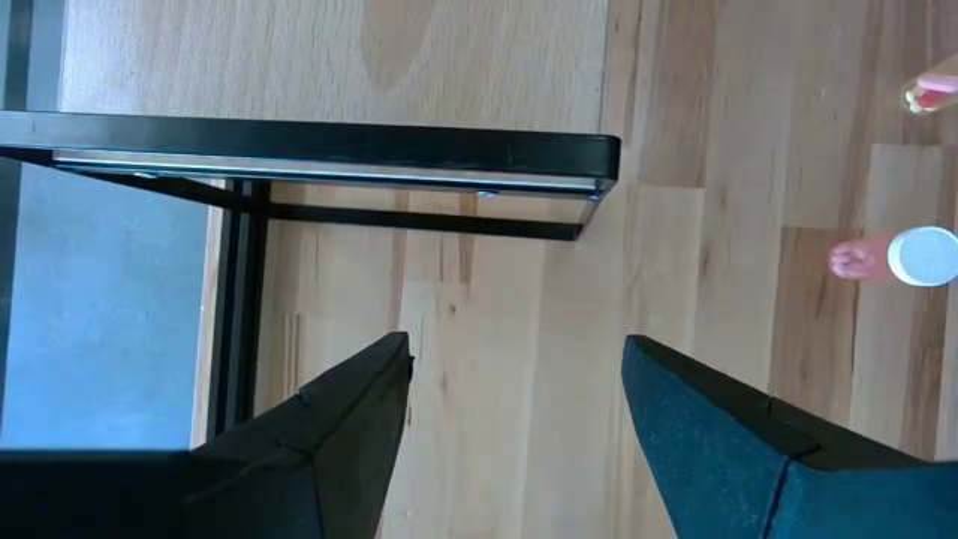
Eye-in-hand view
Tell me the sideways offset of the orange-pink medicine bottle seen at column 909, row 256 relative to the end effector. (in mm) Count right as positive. 179
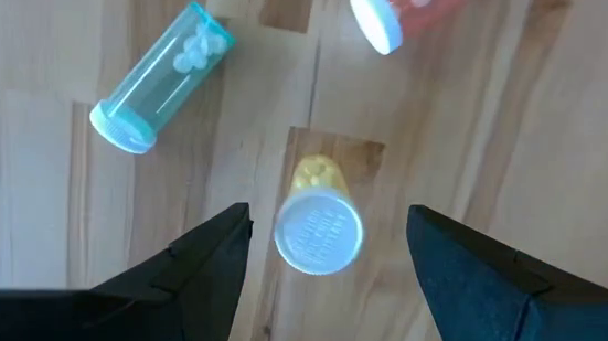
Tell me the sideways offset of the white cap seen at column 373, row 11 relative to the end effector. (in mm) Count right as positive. 17
